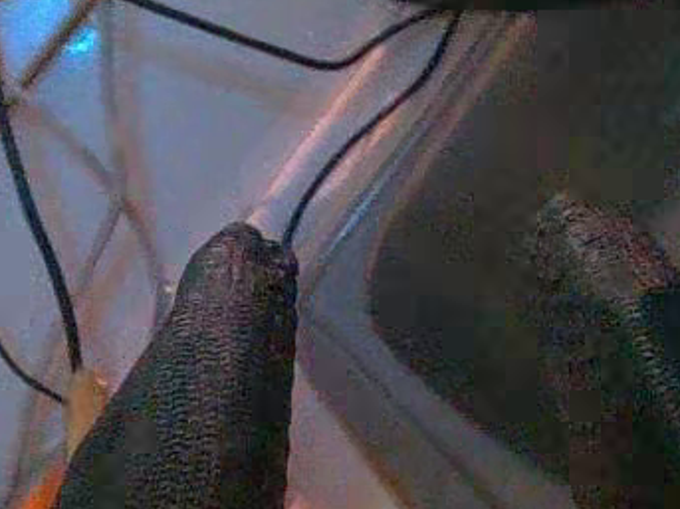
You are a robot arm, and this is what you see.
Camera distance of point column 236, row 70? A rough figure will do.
Its depth is about 0.49 m.
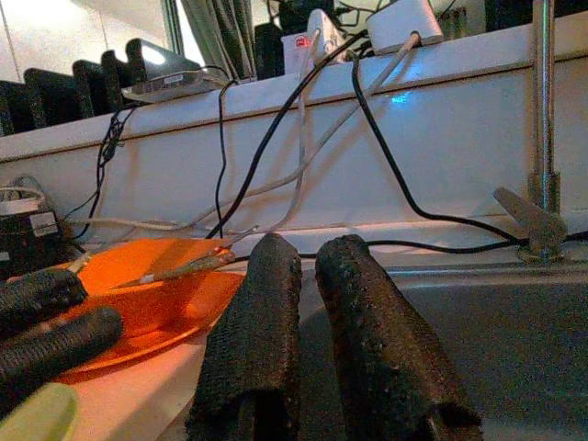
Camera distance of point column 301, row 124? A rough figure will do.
Its depth is about 0.43 m.
